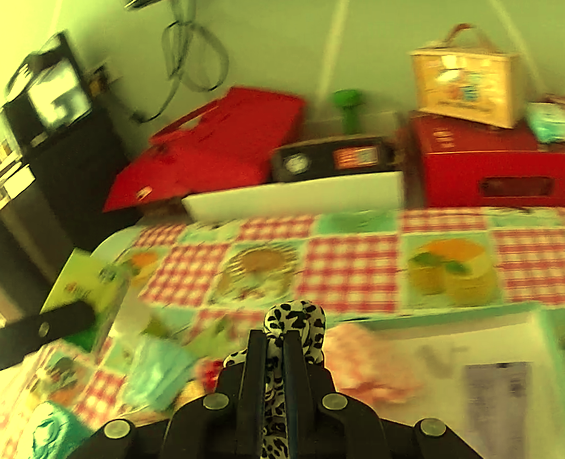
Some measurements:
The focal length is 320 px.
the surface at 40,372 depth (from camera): 35.4 cm
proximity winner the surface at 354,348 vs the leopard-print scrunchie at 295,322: The leopard-print scrunchie at 295,322
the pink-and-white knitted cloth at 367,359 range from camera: 21.4 cm
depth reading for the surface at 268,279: 39.9 cm
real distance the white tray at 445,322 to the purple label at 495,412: 9.7 cm
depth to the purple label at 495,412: 17.2 cm
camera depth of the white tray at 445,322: 25.3 cm
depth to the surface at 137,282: 47.7 cm
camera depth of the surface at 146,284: 46.5 cm
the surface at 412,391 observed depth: 20.6 cm
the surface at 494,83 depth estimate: 41.0 cm
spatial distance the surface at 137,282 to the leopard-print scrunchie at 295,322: 42.5 cm
